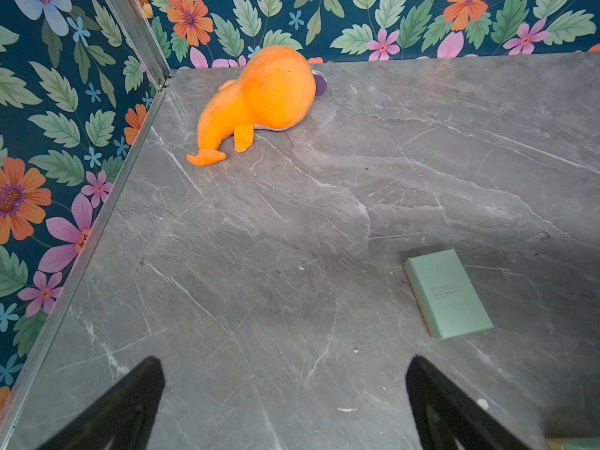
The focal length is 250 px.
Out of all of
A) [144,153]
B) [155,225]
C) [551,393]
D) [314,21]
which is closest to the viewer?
[551,393]

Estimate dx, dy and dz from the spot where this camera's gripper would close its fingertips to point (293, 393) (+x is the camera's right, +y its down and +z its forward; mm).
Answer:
(-3, 111, 163)

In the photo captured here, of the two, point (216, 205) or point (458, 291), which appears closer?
point (458, 291)

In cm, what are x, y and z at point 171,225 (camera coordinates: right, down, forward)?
(-18.6, 0.1, 35.7)

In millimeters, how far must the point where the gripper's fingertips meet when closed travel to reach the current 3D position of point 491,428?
61

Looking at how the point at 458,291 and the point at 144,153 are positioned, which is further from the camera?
the point at 144,153

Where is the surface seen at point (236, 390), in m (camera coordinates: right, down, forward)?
(-0.067, 0.163, 0.261)

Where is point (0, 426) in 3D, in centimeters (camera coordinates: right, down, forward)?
(-34.2, 21.6, 27.1)

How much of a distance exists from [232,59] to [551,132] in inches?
22.15

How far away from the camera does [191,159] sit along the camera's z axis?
0.395m

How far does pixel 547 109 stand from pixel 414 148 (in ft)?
0.713

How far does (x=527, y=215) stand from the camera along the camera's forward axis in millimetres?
330

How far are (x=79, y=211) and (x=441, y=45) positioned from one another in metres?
0.681

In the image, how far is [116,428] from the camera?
0.063 meters

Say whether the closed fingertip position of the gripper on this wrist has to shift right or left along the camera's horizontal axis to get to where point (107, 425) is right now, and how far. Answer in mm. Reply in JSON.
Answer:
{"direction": "left", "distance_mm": 45}

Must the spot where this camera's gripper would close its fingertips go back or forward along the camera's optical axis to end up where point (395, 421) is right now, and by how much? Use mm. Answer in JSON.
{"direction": "forward", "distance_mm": 149}

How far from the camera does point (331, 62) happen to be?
503 millimetres

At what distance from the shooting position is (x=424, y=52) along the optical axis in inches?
19.01

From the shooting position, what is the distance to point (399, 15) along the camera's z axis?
1.457 ft

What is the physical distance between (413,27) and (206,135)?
1.323ft

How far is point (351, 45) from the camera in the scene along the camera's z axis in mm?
485

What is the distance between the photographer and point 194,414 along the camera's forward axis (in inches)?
10.00

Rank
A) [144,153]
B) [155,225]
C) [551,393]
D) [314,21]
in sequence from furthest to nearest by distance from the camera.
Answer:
1. [314,21]
2. [144,153]
3. [155,225]
4. [551,393]

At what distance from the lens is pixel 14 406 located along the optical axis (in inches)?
10.65

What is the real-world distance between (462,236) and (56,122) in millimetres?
583

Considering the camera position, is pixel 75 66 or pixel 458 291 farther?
pixel 75 66

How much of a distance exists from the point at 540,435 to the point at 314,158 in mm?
369
